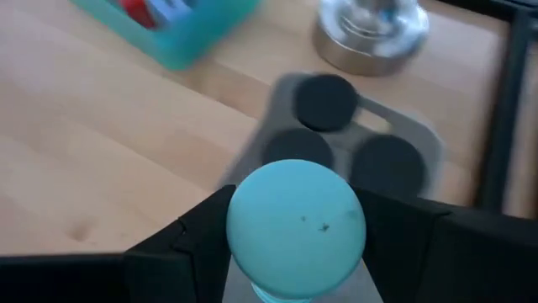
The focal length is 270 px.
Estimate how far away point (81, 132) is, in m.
0.295
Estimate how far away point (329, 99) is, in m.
0.191
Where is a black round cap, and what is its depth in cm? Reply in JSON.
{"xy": [325, 93], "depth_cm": 19.3}
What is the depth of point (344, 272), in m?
0.080
